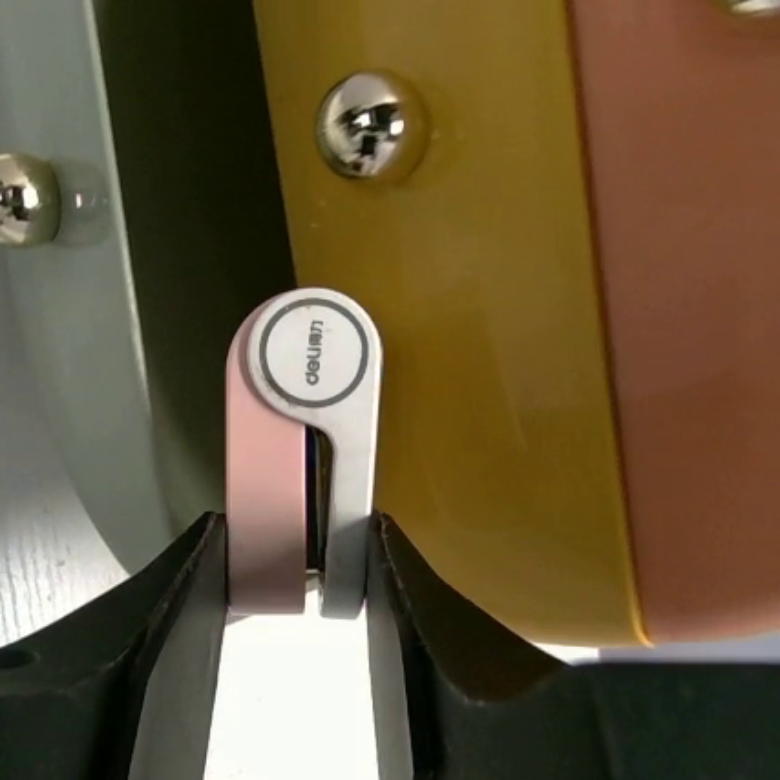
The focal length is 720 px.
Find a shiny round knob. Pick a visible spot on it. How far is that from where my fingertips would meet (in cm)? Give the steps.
Where the fingertips would meet: pixel (297, 529), depth ~ 14.9 cm
Shiny round knob: pixel (11, 190), depth ~ 16.8 cm
Forward = object depth - fingertip depth = 16.8 - 14.9 = 1.9 cm
Right of the fingertips ~ -6.8 cm
Down from the fingertips ~ -7.8 cm
Total distance = sqrt(forward**2 + right**2 + down**2) = sqrt(1.9**2 + (-6.8)**2 + (-7.8)**2) = 10.5 cm
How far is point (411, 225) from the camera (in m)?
0.147
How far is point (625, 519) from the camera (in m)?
0.126
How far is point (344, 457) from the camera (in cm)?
13.9
